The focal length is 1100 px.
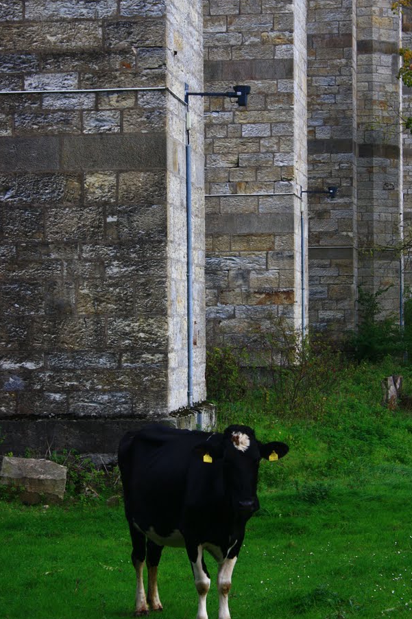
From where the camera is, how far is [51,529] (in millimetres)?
9000

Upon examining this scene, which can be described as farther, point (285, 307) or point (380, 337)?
point (380, 337)

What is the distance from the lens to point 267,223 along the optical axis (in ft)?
57.6

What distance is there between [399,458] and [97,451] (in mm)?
4006

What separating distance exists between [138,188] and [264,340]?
23.2ft

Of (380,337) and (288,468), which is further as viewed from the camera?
(380,337)

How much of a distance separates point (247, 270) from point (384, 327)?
6430mm

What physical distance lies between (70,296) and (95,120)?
1.72 m

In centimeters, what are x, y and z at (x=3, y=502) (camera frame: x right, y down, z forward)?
(-180, 172, 978)

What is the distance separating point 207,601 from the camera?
7078mm

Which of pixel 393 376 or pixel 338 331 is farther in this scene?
pixel 338 331

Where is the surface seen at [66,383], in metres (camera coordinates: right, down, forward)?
(-1.35, 0.71, 10.65)

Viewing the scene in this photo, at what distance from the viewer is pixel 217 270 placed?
1755cm

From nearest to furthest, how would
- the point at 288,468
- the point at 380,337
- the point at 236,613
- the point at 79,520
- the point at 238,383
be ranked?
the point at 236,613, the point at 79,520, the point at 288,468, the point at 238,383, the point at 380,337

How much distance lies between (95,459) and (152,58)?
12.7ft

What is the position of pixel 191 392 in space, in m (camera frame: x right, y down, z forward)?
(-0.15, 0.86, 11.43)

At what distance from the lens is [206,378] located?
15.1 m

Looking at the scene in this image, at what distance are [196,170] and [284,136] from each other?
19.2ft

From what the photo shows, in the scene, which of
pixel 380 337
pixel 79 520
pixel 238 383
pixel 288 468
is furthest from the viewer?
pixel 380 337

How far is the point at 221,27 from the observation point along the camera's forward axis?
17709 millimetres

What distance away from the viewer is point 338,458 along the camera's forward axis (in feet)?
40.3

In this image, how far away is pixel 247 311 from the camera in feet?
57.5

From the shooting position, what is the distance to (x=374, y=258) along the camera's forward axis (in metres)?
26.4
